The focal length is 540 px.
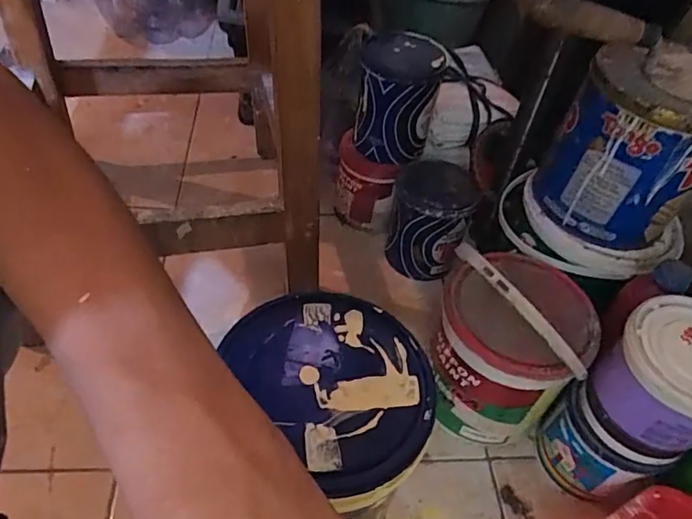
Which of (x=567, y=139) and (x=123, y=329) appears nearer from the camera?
(x=123, y=329)

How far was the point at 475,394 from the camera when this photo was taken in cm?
54.1

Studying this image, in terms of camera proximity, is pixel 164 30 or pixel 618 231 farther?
pixel 164 30

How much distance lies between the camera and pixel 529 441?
618 mm

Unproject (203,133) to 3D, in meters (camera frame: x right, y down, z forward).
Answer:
(-0.273, -0.241, 1.023)

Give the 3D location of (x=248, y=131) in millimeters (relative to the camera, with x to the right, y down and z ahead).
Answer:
(-184, -242, 1012)

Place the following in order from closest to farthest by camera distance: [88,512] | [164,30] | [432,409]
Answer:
[432,409] → [88,512] → [164,30]

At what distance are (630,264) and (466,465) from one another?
0.906 feet

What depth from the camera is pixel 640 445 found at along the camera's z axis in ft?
1.571

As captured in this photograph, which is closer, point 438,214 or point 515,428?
point 515,428

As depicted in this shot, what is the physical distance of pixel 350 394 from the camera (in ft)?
1.351

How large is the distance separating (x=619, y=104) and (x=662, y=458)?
319 mm

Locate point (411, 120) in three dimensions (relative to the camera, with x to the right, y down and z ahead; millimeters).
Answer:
(81, -172, 661)

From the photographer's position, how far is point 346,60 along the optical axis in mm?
719

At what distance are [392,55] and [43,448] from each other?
58.4 centimetres

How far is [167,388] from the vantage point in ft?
0.618

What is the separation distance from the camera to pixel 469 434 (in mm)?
593

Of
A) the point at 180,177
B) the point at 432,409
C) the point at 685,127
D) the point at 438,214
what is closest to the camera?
the point at 432,409

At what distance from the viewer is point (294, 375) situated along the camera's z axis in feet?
1.368

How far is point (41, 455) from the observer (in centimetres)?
55.0

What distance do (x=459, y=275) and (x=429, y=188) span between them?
7.14 inches

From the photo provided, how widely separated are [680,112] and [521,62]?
539 mm

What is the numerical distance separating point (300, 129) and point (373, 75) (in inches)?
5.94
